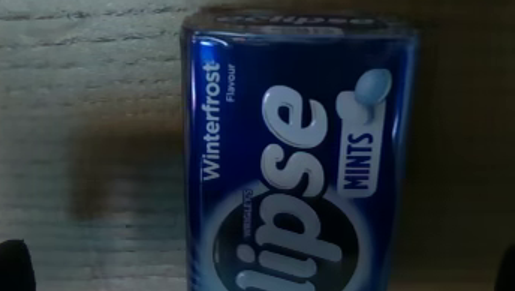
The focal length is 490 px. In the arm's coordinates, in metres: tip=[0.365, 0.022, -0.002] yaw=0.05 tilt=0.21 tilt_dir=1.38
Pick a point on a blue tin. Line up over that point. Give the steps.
Blue tin: pixel (301, 192)
Going straight down, the gripper lands at: (269, 243)
Error right in the image ≈ 0.005 m
Error up in the image ≈ 0.016 m
Image right, in the arm's axes = (cos(yaw), sin(yaw)) = (cos(0.05), sin(0.05)) = (0.999, 0.050)
Image up, in the arm's axes = (-sin(yaw), cos(yaw)) = (-0.050, 0.999)
Move = error right * image right + error up * image up = 0.005 * (0.999, 0.050) + 0.016 * (-0.050, 0.999) = (0.004, 0.016) m
New position = tip + move = (0.365, 0.022) + (0.004, 0.016) = (0.369, 0.038) m
Length of the move = sqrt(0.004^2 + 0.016^2) = 0.016 m
Lined up before the move (within 0.02 m)? 0.016 < 0.02, so yes
